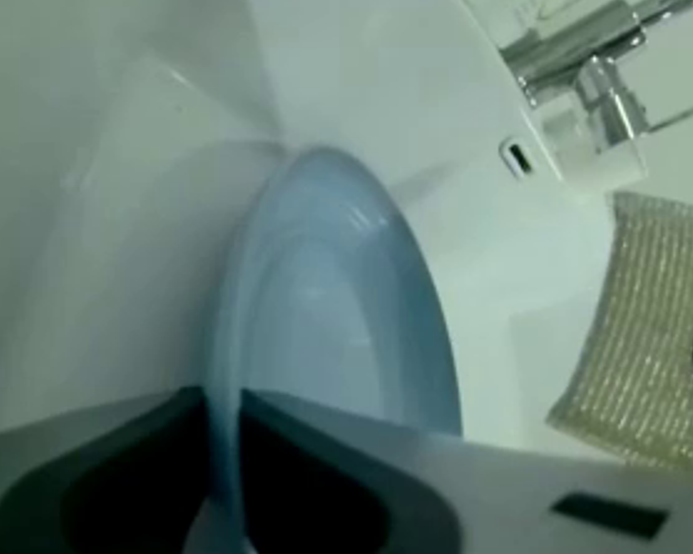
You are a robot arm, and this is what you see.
distance camera pixel (317, 81)
Use mm.

190

Depth-wise, which is further back, pixel (233, 158) or pixel (529, 400)?

pixel (529, 400)

Need depth of pixel (400, 140) from the camera. Use mm.

241

Which one is farther, camera-wise: pixel (123, 190) or pixel (41, 303)?

pixel (123, 190)

